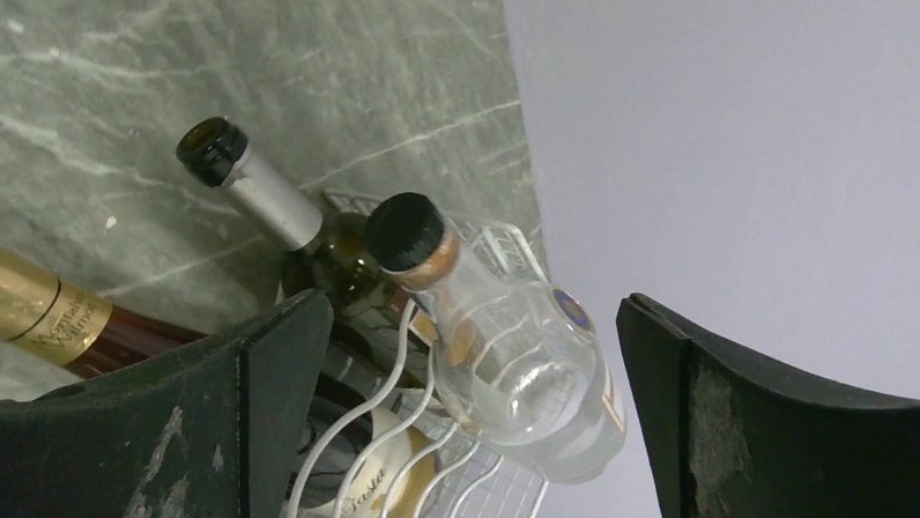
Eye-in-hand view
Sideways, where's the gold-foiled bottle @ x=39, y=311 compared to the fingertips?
Left 160 millimetres
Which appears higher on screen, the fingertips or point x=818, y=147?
Point x=818, y=147
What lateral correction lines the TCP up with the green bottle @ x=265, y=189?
Left 101 millimetres
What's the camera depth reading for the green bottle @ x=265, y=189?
234 millimetres
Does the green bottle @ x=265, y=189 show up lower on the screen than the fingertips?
No
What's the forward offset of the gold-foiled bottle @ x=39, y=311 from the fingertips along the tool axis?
14 millimetres
